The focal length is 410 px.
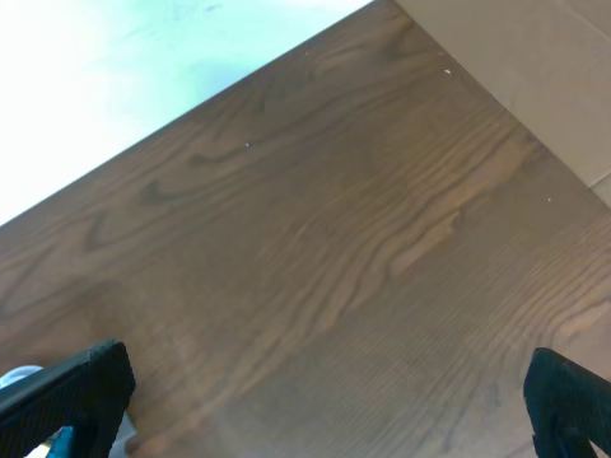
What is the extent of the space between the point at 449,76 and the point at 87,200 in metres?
0.527

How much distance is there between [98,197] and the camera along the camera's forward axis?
0.556 meters

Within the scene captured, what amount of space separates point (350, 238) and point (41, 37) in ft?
1.445

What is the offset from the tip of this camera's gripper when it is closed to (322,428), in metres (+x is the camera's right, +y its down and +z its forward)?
(0.016, 0.183, 0.354)

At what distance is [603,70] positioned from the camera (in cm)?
56.1

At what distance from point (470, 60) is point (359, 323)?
0.407 meters

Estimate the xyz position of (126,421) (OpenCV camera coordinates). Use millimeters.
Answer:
(-198, 215, 465)

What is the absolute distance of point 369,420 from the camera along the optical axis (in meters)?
0.448

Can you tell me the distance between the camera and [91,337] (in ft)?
1.633

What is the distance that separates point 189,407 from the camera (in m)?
0.465

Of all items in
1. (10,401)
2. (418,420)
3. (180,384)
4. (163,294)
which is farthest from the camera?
(163,294)

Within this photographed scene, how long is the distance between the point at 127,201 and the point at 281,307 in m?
0.249

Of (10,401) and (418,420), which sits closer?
(10,401)

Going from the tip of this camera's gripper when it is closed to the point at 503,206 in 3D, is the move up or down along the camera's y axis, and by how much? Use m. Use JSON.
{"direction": "up", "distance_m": 0.063}

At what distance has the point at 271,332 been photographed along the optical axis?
48.5cm

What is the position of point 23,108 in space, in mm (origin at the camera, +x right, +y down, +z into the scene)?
(-355, -152, 531)

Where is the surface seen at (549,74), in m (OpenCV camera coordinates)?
(0.345, -0.219, 0.565)

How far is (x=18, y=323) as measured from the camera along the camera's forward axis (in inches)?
20.03

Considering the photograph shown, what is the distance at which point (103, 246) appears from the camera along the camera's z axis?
21.00 inches

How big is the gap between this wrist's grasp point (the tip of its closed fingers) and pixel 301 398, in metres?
0.397

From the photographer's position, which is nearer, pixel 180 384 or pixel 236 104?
pixel 180 384

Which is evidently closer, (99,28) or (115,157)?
(99,28)

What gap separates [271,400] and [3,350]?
326 millimetres

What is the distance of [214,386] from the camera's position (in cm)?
47.1

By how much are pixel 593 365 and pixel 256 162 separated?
473 millimetres

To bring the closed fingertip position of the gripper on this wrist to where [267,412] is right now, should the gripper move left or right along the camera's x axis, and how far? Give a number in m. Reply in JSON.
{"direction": "left", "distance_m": 0.045}

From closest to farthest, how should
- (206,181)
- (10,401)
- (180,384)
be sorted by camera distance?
(10,401) < (180,384) < (206,181)
